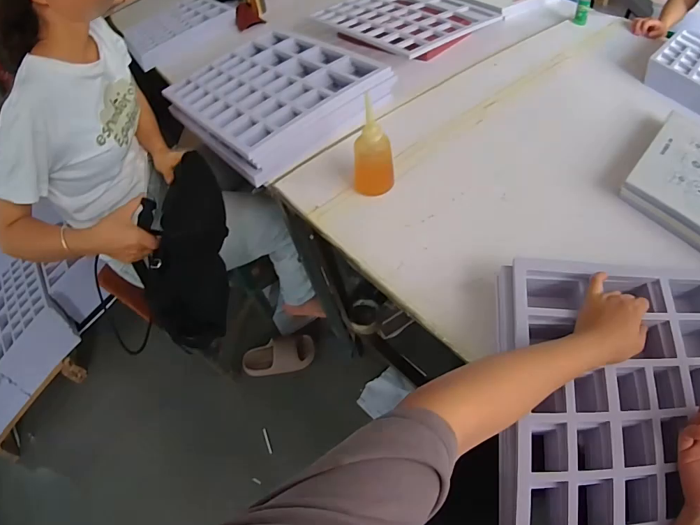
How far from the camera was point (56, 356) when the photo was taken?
1231 millimetres

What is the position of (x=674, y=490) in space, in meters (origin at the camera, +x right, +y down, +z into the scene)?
(0.321, 0.250, 0.305)

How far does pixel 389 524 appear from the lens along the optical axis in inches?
8.45

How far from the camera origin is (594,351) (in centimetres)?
39.1

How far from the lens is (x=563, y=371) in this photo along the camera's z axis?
1.214 ft

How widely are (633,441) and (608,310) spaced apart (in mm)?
162

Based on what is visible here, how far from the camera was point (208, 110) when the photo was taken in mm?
804

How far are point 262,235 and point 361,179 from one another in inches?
14.45

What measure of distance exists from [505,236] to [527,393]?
31.4 cm

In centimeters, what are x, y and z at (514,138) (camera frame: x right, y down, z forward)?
(30.0, -23.2, 73.1)

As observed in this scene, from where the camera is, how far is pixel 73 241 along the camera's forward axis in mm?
592

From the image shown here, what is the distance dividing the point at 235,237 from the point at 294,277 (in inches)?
8.18

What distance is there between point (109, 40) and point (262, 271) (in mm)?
842

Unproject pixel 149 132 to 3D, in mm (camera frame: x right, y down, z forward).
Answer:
(-458, -274, 852)

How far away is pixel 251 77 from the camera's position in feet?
2.83

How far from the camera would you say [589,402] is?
41.2 centimetres

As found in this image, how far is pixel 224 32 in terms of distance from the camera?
1167mm
